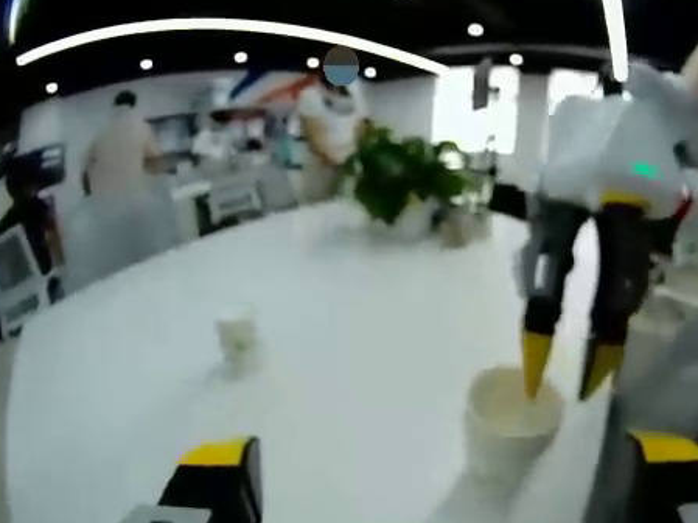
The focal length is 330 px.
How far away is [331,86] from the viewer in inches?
60.46

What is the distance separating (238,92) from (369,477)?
5715mm

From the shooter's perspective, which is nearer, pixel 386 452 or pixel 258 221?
pixel 386 452

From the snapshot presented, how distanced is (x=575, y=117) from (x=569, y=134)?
0.011 m

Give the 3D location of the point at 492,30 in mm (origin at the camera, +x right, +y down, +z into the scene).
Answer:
(1834, -3584, 3775)

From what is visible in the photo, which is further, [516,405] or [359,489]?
[359,489]

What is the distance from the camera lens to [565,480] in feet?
0.679

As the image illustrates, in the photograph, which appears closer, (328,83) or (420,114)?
(328,83)

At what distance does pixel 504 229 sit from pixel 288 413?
90.8cm

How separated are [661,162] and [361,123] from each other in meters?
1.677

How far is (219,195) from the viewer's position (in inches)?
108.00

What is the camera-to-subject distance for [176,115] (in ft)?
13.524

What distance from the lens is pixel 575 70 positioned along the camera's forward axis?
3.721 m

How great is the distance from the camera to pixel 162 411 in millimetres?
349

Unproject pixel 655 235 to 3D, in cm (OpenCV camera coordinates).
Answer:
(18.5, -2.3, 13.9)

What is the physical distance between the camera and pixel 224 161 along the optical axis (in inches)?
114.05

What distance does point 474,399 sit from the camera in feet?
0.699

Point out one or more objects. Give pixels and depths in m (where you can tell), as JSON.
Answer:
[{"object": "potted plant", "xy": [400, 181], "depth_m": 0.788}, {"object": "white table", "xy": [338, 305], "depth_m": 0.572}, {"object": "wide white paper cup", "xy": [507, 427]}]
